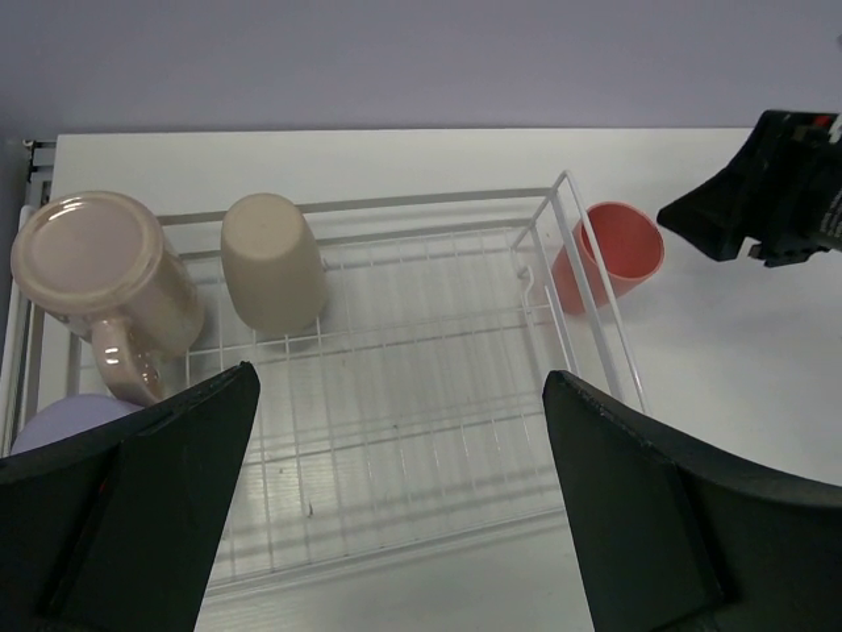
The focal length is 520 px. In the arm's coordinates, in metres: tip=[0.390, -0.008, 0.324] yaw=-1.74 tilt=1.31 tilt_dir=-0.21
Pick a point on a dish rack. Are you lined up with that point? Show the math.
Dish rack: pixel (399, 444)
Going straight down, the gripper lands at: (355, 492)
Error right in the image ~ 0.036 m
Error up in the image ~ 0.042 m
Image right, in the arm's axes = (cos(yaw), sin(yaw)) = (cos(-1.74), sin(-1.74)) = (-0.168, -0.986)
Image up, in the arm's axes = (-sin(yaw), cos(yaw)) = (0.986, -0.168)
Move = error right * image right + error up * image up = 0.036 * (-0.168, -0.986) + 0.042 * (0.986, -0.168) = (0.035, -0.043) m
Goal = tip + move = (0.390, -0.008) + (0.035, -0.043) = (0.425, -0.051) m
Length of the move = sqrt(0.035**2 + (-0.043)**2) = 0.055 m
Lined up (within 0.02 m)? 0.055 >= 0.02, so no
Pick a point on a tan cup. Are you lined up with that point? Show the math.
Tan cup: pixel (95, 260)
Going straight down, the gripper lands at: (355, 492)
Error right in the image ~ -0.167 m
Error up in the image ~ 0.108 m
Image right, in the arm's axes = (cos(yaw), sin(yaw)) = (cos(-1.74), sin(-1.74)) = (-0.168, -0.986)
Image up, in the arm's axes = (-sin(yaw), cos(yaw)) = (0.986, -0.168)
Move = error right * image right + error up * image up = -0.167 * (-0.168, -0.986) + 0.108 * (0.986, -0.168) = (0.135, 0.147) m
Goal = tip + move = (0.390, -0.008) + (0.135, 0.147) = (0.525, 0.139) m
Length of the move = sqrt(0.135**2 + 0.147**2) = 0.200 m
Lined up (within 0.02 m)? 0.200 >= 0.02, so no
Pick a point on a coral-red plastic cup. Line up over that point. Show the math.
Coral-red plastic cup: pixel (629, 240)
Going straight down, the gripper lands at: (355, 492)
Error right in the image ~ 0.235 m
Error up in the image ~ 0.218 m
Image right, in the arm's axes = (cos(yaw), sin(yaw)) = (cos(-1.74), sin(-1.74)) = (-0.168, -0.986)
Image up, in the arm's axes = (-sin(yaw), cos(yaw)) = (0.986, -0.168)
Move = error right * image right + error up * image up = 0.235 * (-0.168, -0.986) + 0.218 * (0.986, -0.168) = (0.175, -0.268) m
Goal = tip + move = (0.390, -0.008) + (0.175, -0.268) = (0.565, -0.276) m
Length of the move = sqrt(0.175**2 + (-0.268)**2) = 0.320 m
Lined up to begin with (within 0.02 m)? 0.320 >= 0.02, so no
